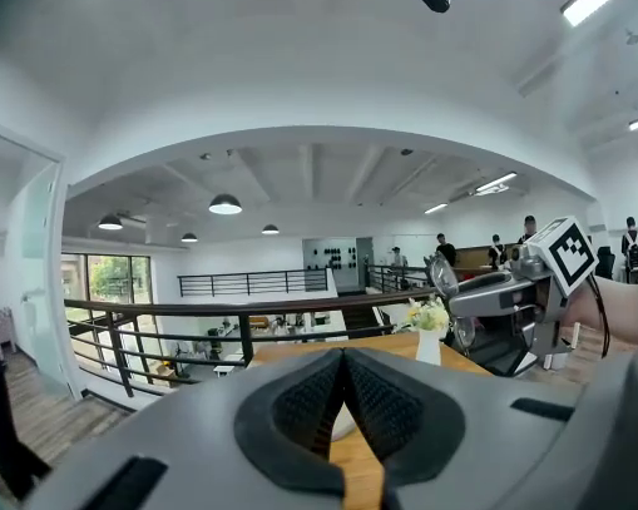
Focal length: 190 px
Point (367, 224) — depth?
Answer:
8.21m
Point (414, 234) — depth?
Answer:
8.23m
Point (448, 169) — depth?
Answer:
4.42m
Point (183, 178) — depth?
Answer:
4.11m
